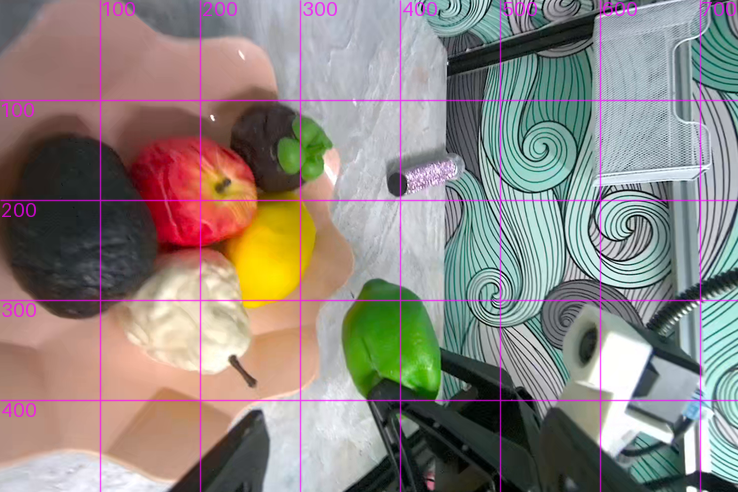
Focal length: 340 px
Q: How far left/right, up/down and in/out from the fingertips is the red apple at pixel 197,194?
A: left: 4.6 in / up: 0.8 in / forward: 4.7 in
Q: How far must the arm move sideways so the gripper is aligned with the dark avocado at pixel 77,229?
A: left: 5.6 in
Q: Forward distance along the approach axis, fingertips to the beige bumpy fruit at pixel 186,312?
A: 3.3 in
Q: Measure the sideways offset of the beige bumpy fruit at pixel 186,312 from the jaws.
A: left: 4.6 in
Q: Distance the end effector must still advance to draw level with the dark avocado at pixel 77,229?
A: 2.8 in
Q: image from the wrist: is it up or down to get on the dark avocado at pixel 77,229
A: up
